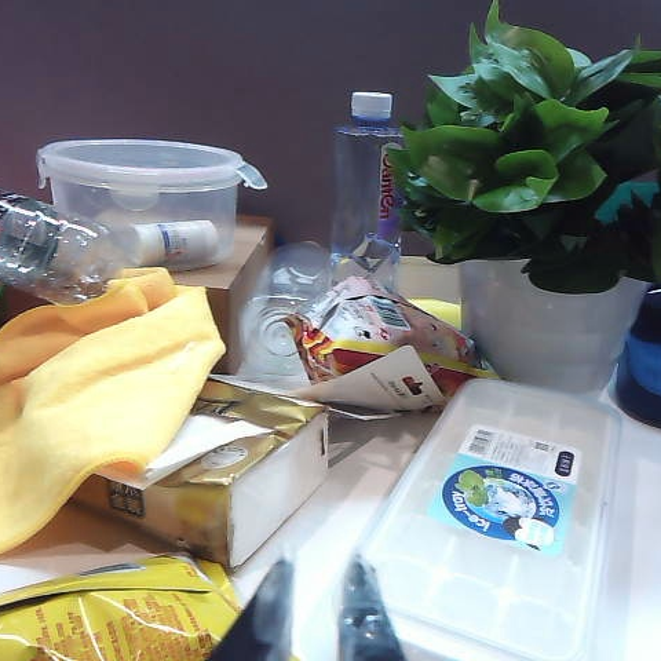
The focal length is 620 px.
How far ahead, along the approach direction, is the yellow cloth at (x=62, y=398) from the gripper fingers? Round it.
0.24 m.
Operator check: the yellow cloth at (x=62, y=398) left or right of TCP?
Left.
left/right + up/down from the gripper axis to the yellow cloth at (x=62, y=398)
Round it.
Left 0.18 m / down 0.15 m.
